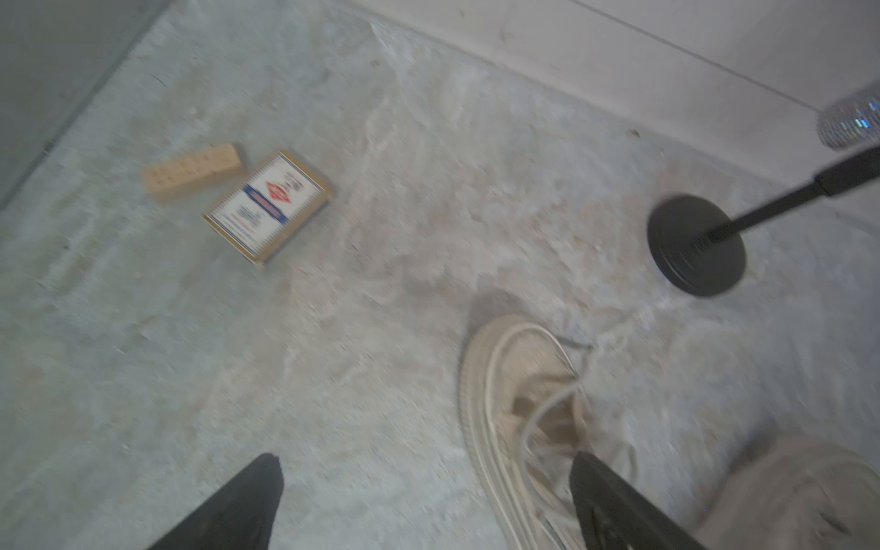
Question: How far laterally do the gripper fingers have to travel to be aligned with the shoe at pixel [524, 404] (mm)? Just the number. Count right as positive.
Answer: 81

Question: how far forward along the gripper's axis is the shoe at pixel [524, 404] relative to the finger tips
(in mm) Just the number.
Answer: 125

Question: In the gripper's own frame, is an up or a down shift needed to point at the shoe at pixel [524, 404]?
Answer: down

